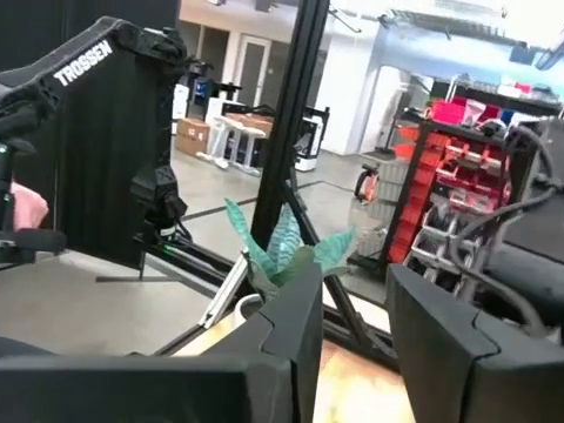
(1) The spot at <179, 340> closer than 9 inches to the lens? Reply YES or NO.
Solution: NO
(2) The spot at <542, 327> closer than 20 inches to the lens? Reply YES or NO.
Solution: YES
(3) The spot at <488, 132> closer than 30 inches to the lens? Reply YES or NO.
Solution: NO
